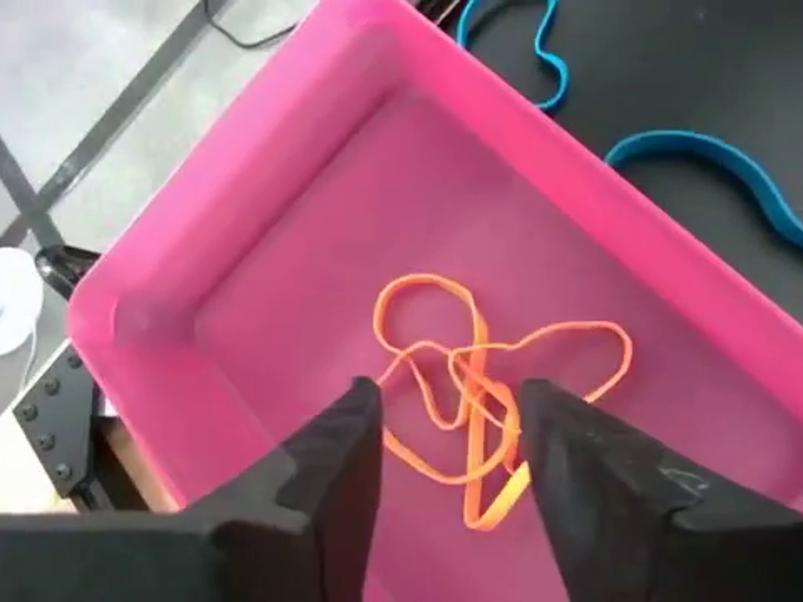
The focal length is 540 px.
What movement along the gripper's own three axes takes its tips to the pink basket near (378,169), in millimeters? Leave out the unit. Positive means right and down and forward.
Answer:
[-23, -29, +164]
